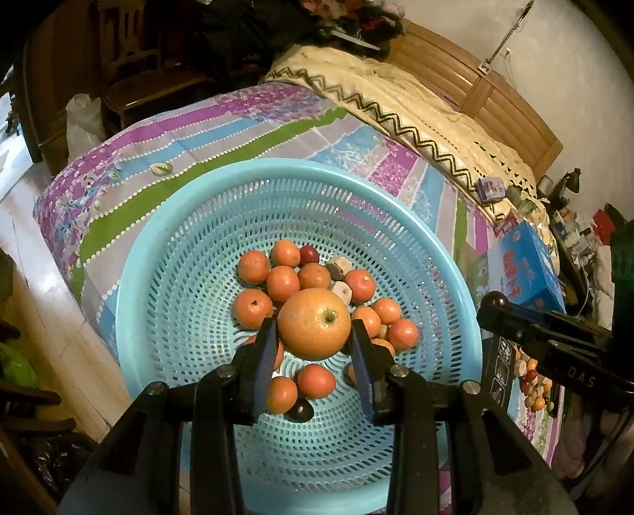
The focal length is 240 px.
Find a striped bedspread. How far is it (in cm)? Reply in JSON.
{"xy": [190, 143], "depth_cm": 36.7}
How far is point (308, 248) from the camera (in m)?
0.314
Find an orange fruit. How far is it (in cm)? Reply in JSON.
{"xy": [313, 323], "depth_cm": 10.3}
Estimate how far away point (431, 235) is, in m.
0.287
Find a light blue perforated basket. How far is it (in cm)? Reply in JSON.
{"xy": [166, 246], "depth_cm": 17.1}
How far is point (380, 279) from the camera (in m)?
0.332
